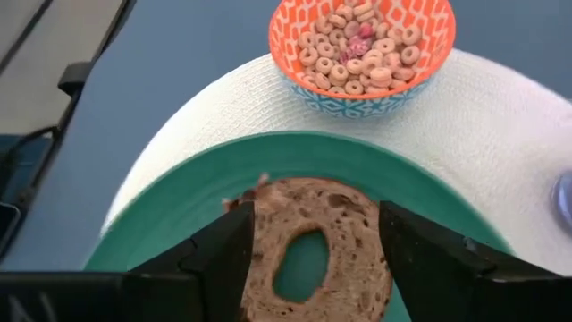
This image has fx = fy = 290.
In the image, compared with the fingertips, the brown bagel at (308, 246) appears lower.
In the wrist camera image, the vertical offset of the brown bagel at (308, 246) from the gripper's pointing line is 5 cm down.
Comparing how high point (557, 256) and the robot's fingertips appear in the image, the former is lower.
